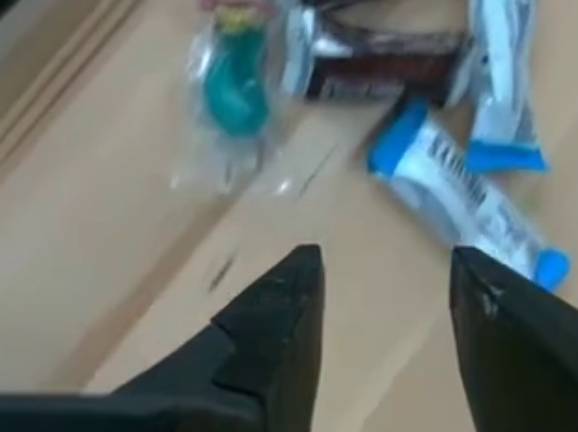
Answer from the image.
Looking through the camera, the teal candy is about 201mm away.
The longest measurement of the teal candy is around 35mm.
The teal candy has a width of 20mm.
